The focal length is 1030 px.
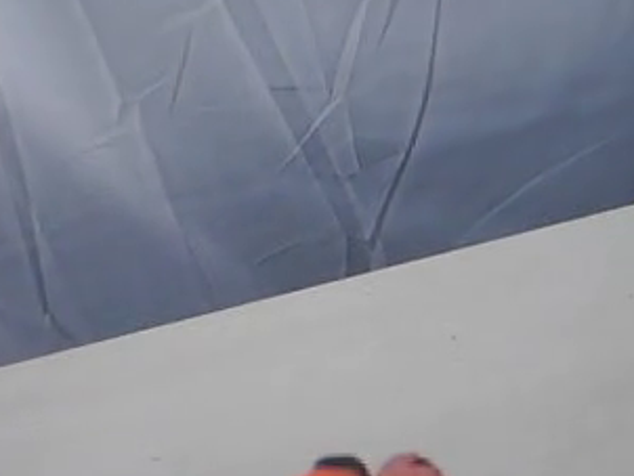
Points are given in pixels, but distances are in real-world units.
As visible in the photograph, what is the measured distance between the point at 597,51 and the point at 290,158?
25.7 centimetres

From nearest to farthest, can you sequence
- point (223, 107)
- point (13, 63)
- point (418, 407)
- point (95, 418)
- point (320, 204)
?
point (418, 407), point (95, 418), point (13, 63), point (223, 107), point (320, 204)

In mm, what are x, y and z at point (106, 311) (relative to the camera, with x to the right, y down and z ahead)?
(-174, 61, 866)

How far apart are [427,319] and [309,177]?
0.661 ft

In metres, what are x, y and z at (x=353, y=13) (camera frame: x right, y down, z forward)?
(0.027, -0.166, 0.766)

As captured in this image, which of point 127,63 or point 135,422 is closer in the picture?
point 135,422

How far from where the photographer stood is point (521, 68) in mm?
810

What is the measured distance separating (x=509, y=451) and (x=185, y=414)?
20.6 centimetres

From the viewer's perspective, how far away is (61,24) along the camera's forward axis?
0.737m

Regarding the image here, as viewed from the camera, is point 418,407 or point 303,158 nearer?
point 418,407

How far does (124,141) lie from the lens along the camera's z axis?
2.610ft

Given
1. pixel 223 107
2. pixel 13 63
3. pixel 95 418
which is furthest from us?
pixel 223 107

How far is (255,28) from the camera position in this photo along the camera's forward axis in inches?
29.99

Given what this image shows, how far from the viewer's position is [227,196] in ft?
2.747

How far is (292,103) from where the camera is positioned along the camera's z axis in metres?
0.802

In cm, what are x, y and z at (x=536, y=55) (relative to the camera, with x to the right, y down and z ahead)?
(17.2, -14.3, 80.4)

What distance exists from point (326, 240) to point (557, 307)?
257 millimetres

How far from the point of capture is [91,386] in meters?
0.695

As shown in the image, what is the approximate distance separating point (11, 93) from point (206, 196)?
0.546ft

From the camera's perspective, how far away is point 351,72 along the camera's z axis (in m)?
0.793

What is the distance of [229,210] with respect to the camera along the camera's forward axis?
84.6 cm

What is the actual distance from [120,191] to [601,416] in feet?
1.357

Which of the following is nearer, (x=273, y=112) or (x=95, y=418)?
(x=95, y=418)
